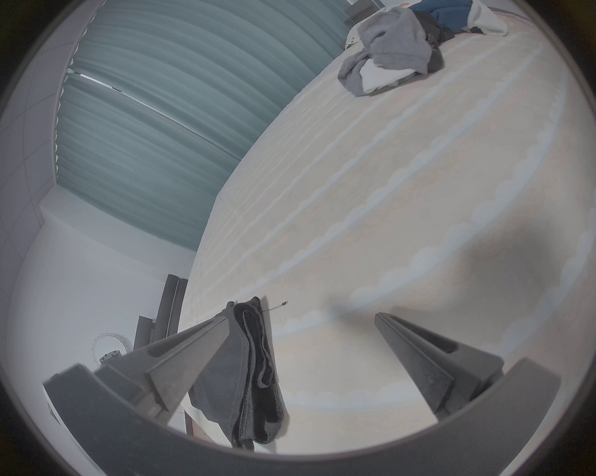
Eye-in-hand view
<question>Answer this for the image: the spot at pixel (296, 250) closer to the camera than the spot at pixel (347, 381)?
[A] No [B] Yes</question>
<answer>A</answer>
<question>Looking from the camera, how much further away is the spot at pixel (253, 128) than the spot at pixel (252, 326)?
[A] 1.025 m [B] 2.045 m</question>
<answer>A</answer>
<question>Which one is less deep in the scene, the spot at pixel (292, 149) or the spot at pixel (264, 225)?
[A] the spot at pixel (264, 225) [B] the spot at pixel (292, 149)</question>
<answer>A</answer>
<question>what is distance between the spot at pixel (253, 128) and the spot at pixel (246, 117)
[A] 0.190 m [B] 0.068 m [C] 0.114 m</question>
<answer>C</answer>
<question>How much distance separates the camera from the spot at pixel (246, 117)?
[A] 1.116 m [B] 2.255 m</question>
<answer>A</answer>
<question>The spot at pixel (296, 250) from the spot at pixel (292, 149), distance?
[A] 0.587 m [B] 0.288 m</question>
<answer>B</answer>
